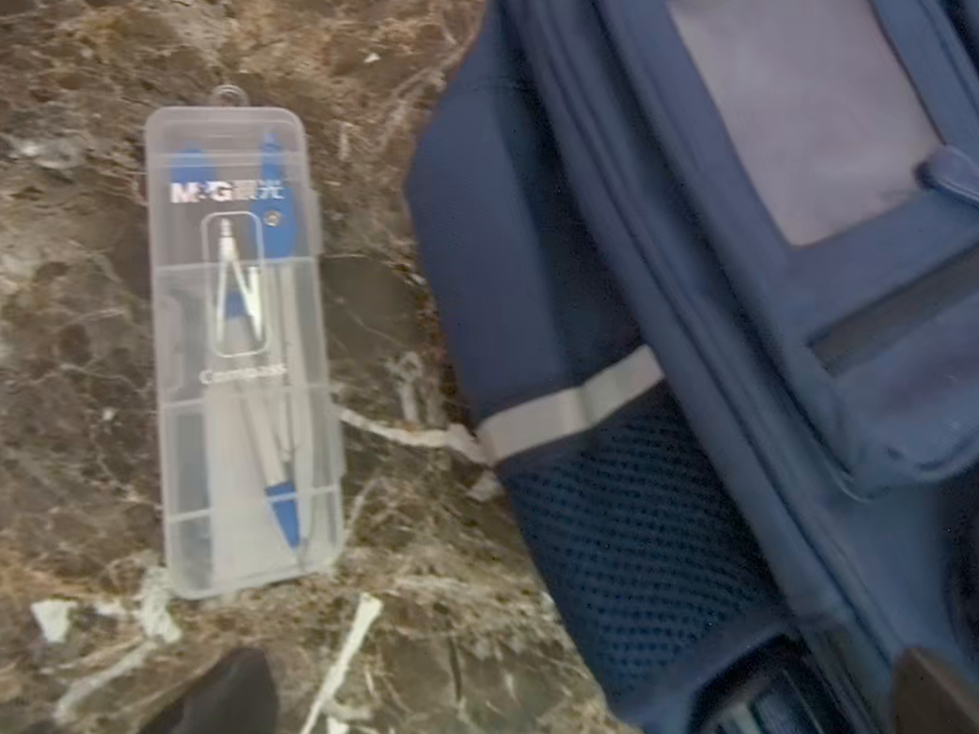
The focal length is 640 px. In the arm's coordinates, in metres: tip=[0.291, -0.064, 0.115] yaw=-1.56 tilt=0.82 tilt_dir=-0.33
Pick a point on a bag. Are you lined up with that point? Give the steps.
Bag: at (859, 200)
Going straight down, the gripper lands at: (447, 608)
Error right in the picture: about 0.101 m
Error up in the picture: about 0.106 m
Picture right, in the arm's axes = (cos(yaw), sin(yaw)) = (cos(-1.56), sin(-1.56)) = (0.011, -1.000)
Picture up, in the arm's axes = (-sin(yaw), cos(yaw)) = (1.000, 0.011)
Move = error right * picture right + error up * picture up = 0.101 * (0.011, -1.000) + 0.106 * (1.000, 0.011) = (0.107, -0.100) m
New position = tip + move = (0.291, -0.064) + (0.107, -0.100) = (0.398, -0.164) m
Distance to move = sqrt(0.107^2 + (-0.100)^2) = 0.146 m
Lined up (within 0.02 m)? 0.146 >= 0.02, so no
